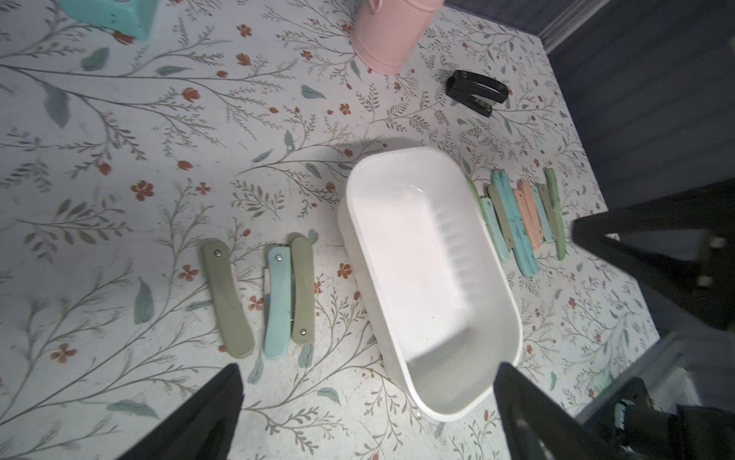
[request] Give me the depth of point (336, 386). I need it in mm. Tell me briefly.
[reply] Somewhere near 255 mm.
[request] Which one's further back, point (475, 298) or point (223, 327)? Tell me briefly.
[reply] Point (475, 298), by depth.
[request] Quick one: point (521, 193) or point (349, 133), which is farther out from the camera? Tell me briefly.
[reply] Probably point (521, 193).
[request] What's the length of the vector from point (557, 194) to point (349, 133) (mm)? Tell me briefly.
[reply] Straight line: 438 mm.
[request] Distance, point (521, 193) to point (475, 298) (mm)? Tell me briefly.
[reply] Straight line: 227 mm.
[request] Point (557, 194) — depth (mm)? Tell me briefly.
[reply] The camera is 509 mm from point (557, 194).
